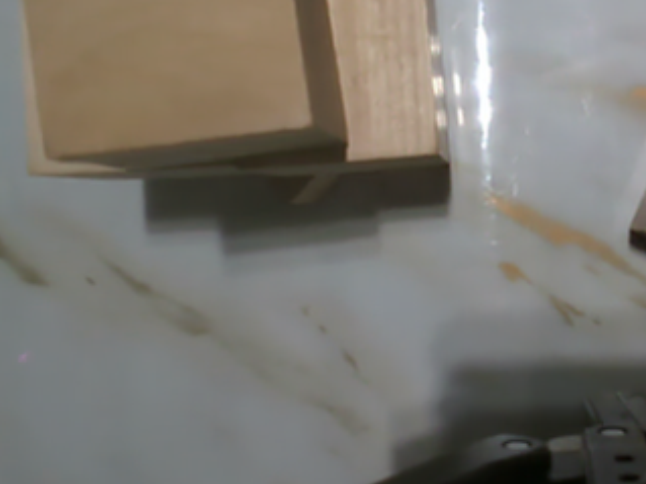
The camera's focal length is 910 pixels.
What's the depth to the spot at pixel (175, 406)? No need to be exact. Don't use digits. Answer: forty centimetres
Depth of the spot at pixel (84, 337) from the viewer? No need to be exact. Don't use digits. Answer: forty centimetres
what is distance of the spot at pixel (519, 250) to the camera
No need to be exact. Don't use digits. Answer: thirty-seven centimetres
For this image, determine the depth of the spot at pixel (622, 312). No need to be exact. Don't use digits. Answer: thirty-six centimetres
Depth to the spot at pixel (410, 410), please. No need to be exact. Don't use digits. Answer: thirty-eight centimetres
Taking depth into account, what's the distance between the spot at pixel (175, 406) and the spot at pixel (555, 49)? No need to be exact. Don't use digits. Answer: twenty-two centimetres
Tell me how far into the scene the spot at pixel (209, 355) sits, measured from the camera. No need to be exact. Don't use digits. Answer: forty centimetres
